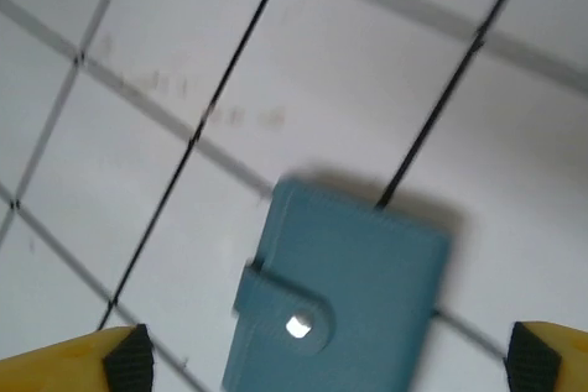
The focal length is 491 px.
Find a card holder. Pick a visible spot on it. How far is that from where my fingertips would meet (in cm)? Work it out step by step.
Where the fingertips would meet: at (328, 350), depth ≈ 9.3 cm
Card holder: at (337, 319), depth ≈ 19.4 cm
Forward = object depth − fingertip depth = 19.4 − 9.3 = 10.1 cm
Right of the fingertips ≈ 0.6 cm
Down from the fingertips ≈ 2.5 cm
Distance = √(forward² + right² + down²) = √(10.1² + 0.6² + 2.5²) = 10.4 cm
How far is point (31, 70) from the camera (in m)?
0.30
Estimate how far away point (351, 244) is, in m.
0.19
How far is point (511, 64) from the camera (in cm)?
18.4
